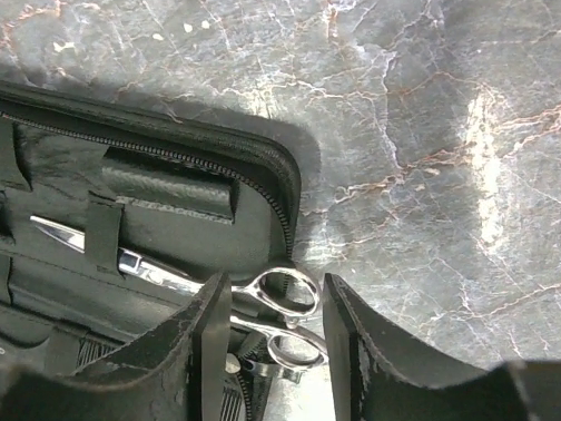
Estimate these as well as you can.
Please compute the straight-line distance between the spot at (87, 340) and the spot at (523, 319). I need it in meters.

0.204 meters

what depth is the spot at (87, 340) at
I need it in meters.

0.223 meters

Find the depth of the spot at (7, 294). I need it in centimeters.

23.3 centimeters

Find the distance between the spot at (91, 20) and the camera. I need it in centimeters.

17.1 centimeters

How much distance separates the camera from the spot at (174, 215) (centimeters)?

18.2 centimeters

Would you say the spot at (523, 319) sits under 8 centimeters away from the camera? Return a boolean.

False

